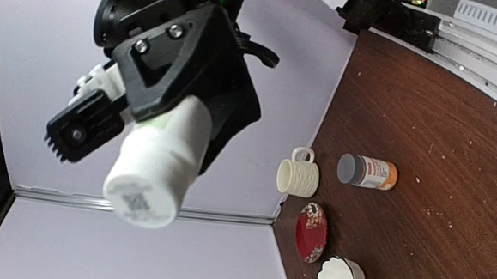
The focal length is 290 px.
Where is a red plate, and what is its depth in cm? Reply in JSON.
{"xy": [312, 221], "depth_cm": 73.6}
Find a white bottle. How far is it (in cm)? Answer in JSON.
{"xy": [154, 171], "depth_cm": 7.9}
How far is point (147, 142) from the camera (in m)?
0.09
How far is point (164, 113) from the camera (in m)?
0.10
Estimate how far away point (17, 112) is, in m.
0.69
